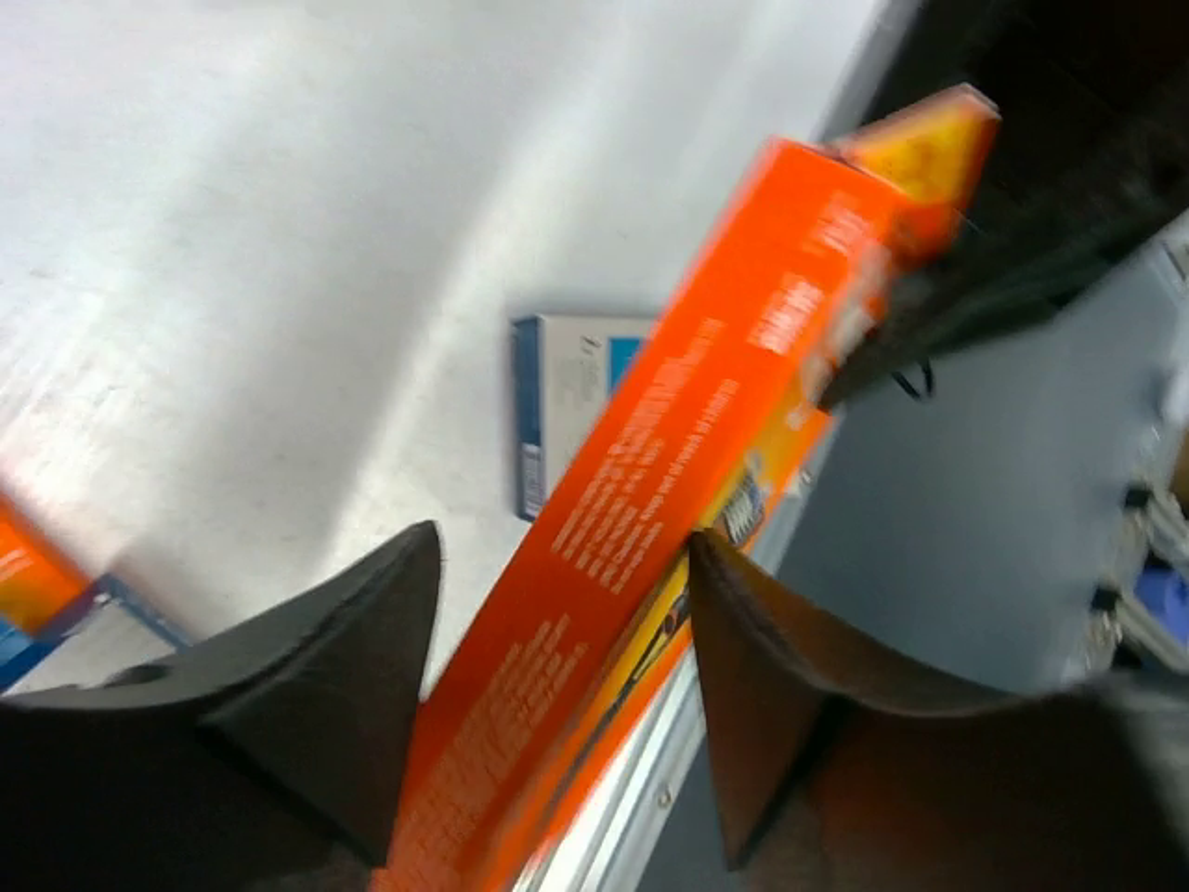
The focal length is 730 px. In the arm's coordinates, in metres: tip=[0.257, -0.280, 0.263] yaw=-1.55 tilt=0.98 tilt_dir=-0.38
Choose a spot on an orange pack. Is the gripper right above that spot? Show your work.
Orange pack: at (699, 441)
Where the gripper would land: (566, 538)
Offset right in the image ≈ 0.012 m
Offset up in the image ≈ 0.020 m
Image right, in the arm's axes = (cos(yaw), sin(yaw)) = (cos(-1.55), sin(-1.55)) = (0.021, -1.000)
Image up, in the arm's axes = (-sin(yaw), cos(yaw)) = (1.000, 0.021)
Move = offset right * image right + offset up * image up = 0.012 * (0.021, -1.000) + 0.020 * (1.000, 0.021) = (0.020, -0.012) m
Target = tip + move = (0.257, -0.280) + (0.020, -0.012) = (0.277, -0.292) m
Length of the move = sqrt(0.020^2 + (-0.012)^2) = 0.023 m
Lined up (within 0.02 m)? 0.023 >= 0.02, so no
